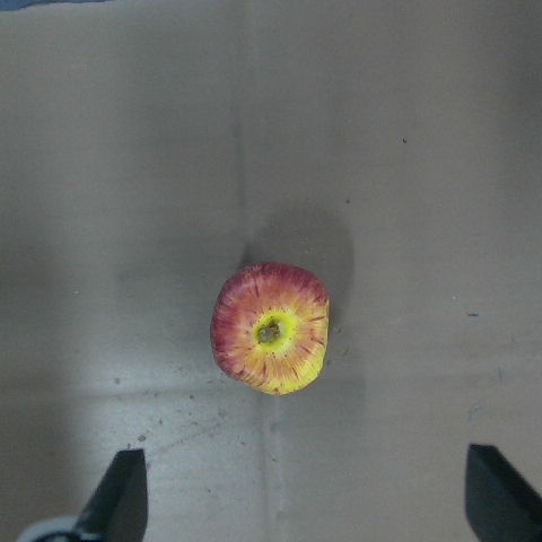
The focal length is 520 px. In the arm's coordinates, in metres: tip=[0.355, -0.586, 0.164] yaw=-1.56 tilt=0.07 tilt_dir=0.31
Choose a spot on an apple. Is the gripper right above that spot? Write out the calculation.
Apple: pixel (268, 332)
Spot straight below the gripper: (294, 382)
Gap right in the picture ~ -0.013 m
Gap up in the picture ~ 0.024 m
Picture right, in the arm's axes = (cos(yaw), sin(yaw)) = (cos(-1.56), sin(-1.56)) = (0.011, -1.000)
Picture up, in the arm's axes = (-sin(yaw), cos(yaw)) = (1.000, 0.011)
Move = gap right * picture right + gap up * picture up = -0.013 * (0.011, -1.000) + 0.024 * (1.000, 0.011) = (0.024, 0.013) m
Target = tip + move = (0.355, -0.586) + (0.024, 0.013) = (0.379, -0.573) m
Distance to move = sqrt(0.024**2 + 0.013**2) = 0.027 m
Lined up (within 0.02 m)? 0.027 >= 0.02, so no
